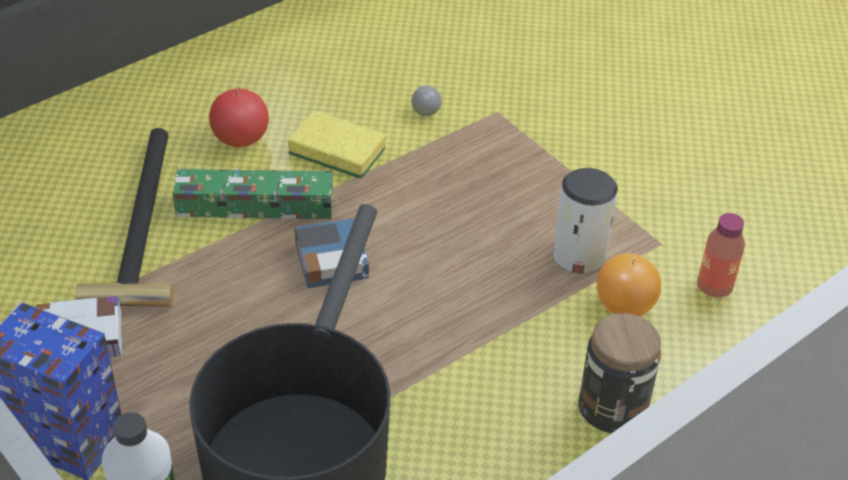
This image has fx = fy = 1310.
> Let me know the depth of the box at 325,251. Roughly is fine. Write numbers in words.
one hundred fifty-seven centimetres
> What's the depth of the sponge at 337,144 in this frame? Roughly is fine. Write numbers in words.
one hundred seventy-two centimetres
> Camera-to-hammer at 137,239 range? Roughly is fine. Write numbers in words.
one hundred fifty-nine centimetres
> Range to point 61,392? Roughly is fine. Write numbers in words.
one hundred twenty-six centimetres
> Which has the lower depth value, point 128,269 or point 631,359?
point 631,359
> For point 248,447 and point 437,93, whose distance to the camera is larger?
point 437,93
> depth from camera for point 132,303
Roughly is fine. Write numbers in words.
one hundred fifty-three centimetres
